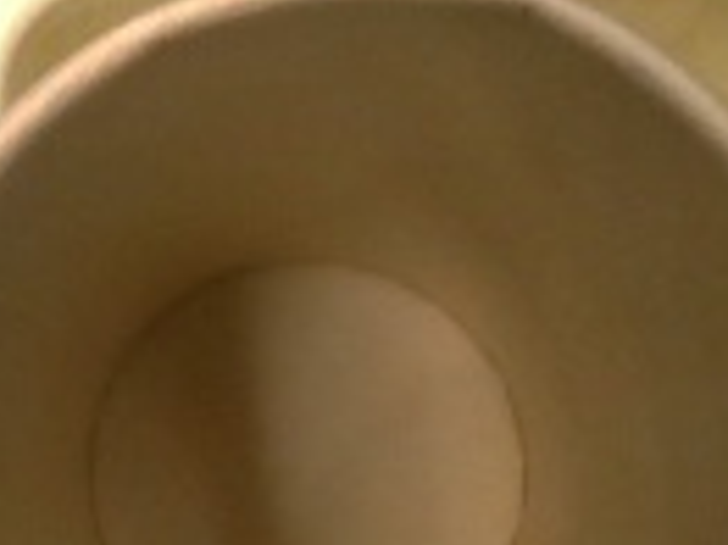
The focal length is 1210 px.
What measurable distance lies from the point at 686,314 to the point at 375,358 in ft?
0.182

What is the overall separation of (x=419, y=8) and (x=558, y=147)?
0.054 feet

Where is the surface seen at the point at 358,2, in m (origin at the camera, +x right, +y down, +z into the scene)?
(-0.001, -0.016, 0.075)

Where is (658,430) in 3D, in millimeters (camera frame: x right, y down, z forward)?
(22, 12, 97)

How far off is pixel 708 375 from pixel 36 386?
2.10 inches

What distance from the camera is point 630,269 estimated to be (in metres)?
0.091

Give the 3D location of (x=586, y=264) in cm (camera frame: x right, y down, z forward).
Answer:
(1.6, 0.0, 9.5)

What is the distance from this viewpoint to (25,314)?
0.088m

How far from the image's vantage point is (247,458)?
0.464ft

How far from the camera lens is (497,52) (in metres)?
0.080

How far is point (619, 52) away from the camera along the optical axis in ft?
0.250

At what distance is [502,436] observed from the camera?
139 mm

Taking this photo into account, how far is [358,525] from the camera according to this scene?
0.143 m

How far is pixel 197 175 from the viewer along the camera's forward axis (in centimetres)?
9.3

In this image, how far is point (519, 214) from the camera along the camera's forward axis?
0.318 feet

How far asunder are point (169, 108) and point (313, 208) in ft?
0.112

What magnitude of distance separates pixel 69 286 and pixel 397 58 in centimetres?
3.1
